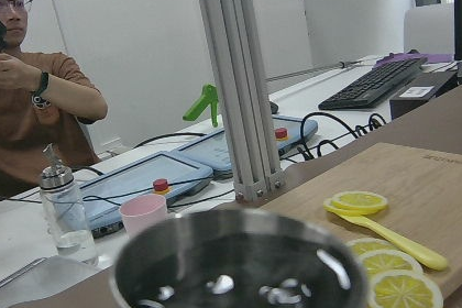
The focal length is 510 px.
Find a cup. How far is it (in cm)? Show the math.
Pixel: (146, 209)
Edges: (123, 222), (164, 199)
Span in pixels = sqrt((164 - 123)^2 + (222 - 199)^2) = 47 px
Actual span: about 7.6 cm
Distance from the camera = focal length * actual span / span in pixels = 510 * 7.6 / 47 = 82.5 cm
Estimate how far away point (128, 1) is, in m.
2.69
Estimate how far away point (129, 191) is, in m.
1.00
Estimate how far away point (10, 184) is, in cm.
146.6
